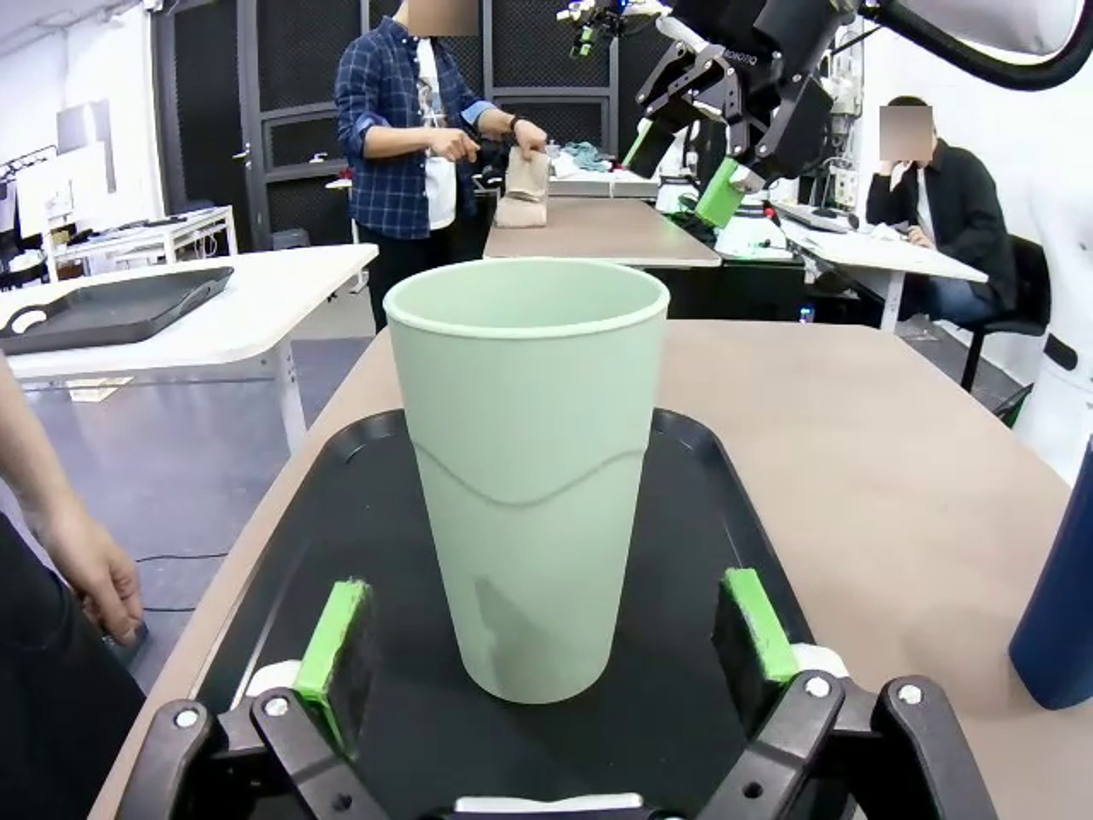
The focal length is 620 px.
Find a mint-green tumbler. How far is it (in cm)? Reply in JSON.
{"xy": [530, 357], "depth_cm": 15.3}
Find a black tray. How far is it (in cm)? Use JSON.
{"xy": [99, 303], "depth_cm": 82.8}
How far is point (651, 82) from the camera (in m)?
0.392
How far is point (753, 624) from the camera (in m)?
0.113
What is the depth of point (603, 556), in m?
0.206
